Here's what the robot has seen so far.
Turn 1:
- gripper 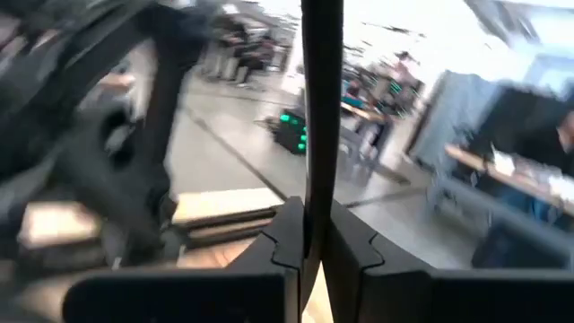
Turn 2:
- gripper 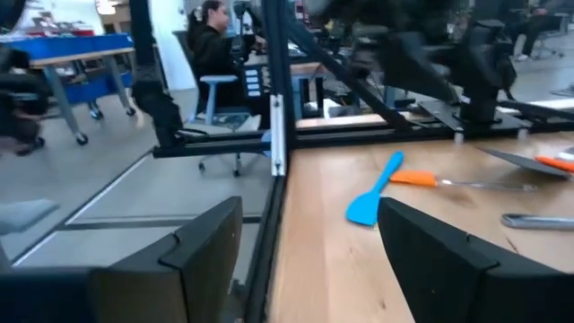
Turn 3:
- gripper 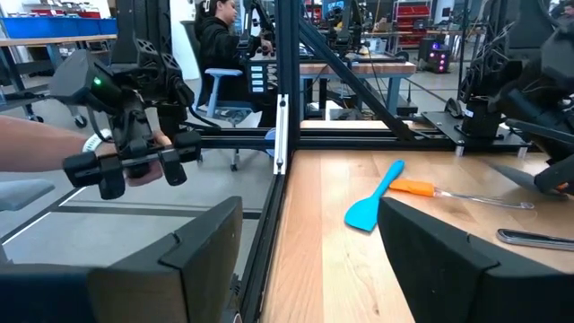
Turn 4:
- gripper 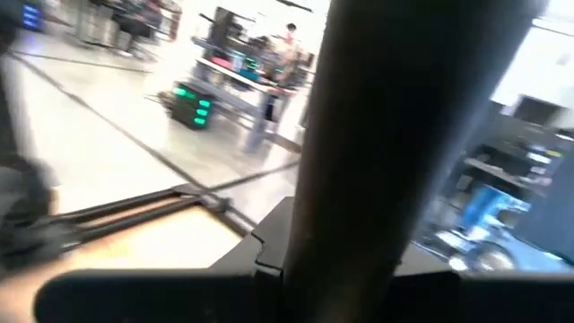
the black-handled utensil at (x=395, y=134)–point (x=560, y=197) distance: 5.18 m
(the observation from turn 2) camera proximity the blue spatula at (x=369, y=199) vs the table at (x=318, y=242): The table
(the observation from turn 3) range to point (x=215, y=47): 1.95 m
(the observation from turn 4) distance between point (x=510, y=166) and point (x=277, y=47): 2.86 m
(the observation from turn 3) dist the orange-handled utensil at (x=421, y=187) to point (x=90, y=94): 0.43 m
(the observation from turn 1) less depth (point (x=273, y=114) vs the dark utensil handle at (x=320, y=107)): The dark utensil handle at (x=320, y=107)
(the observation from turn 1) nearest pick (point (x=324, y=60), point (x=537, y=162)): Point (x=324, y=60)
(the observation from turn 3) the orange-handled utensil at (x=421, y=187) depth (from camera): 0.41 m
